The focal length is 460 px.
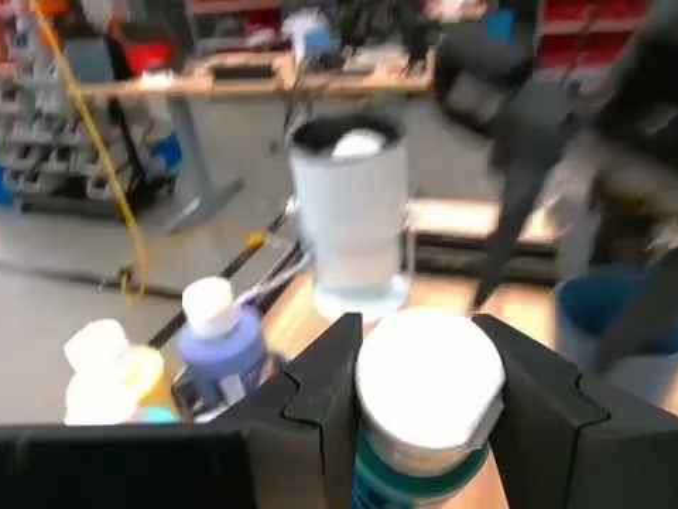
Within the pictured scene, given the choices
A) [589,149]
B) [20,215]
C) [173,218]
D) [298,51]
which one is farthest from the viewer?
[20,215]

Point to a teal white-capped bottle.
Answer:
(427, 382)

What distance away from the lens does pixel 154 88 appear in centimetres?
205.8

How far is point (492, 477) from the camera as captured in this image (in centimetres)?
31.8

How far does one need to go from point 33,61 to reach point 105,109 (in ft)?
1.182

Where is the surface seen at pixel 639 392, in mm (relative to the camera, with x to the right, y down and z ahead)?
(182, 84, 260)

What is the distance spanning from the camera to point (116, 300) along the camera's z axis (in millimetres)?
2114

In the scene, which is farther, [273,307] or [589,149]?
[273,307]

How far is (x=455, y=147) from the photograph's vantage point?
3.051 meters

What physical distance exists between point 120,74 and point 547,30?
3073 mm

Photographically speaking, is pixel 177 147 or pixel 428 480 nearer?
pixel 428 480

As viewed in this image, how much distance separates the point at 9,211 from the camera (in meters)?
3.082

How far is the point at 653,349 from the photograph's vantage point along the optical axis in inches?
9.90

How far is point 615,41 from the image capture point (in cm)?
317.9

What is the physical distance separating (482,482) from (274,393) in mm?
306

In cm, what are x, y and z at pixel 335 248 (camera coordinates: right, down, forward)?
(-0.2, -0.6, 43.4)

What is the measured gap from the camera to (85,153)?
2.593 metres

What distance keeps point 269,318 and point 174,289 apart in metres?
1.752
